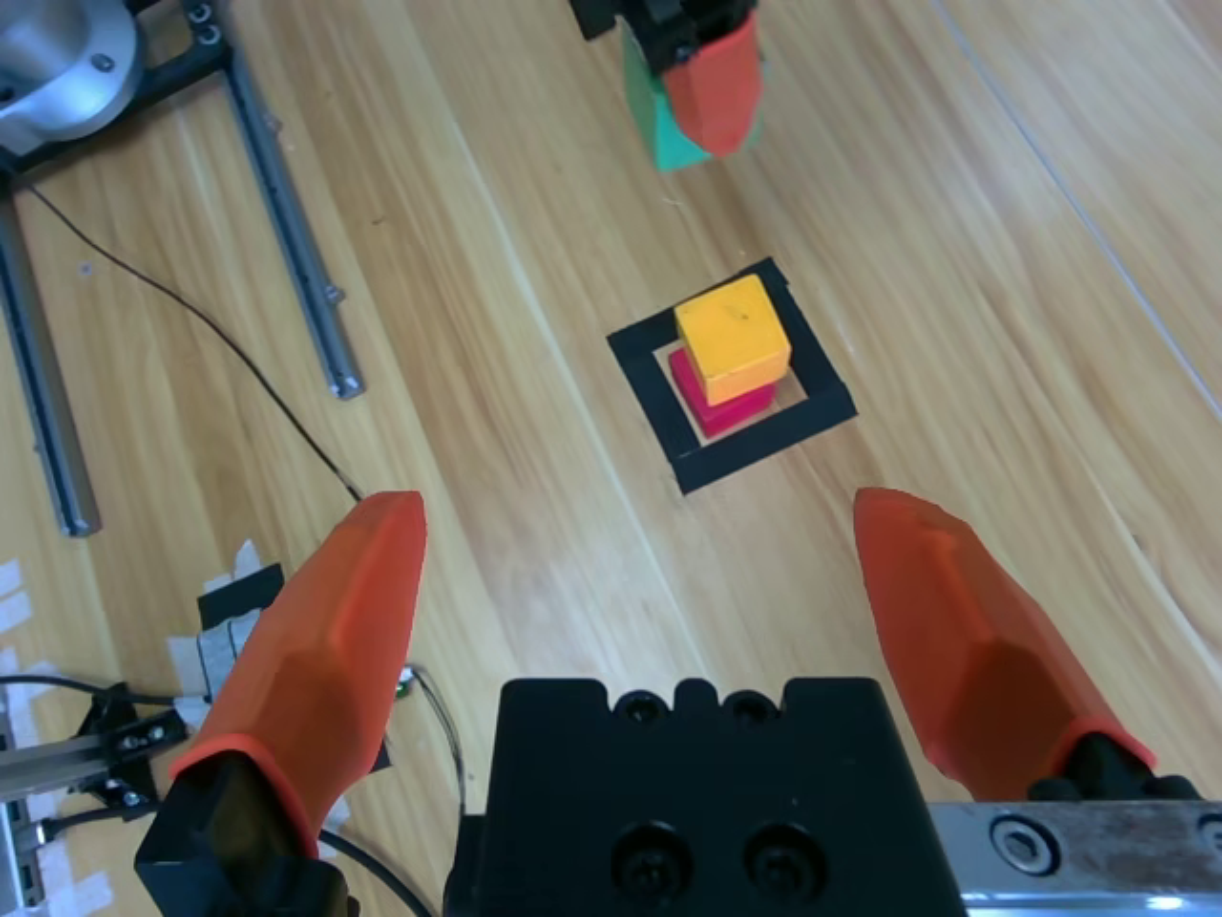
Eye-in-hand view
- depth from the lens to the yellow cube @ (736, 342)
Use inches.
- 13.1in
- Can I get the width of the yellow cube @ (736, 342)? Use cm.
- 4.1cm
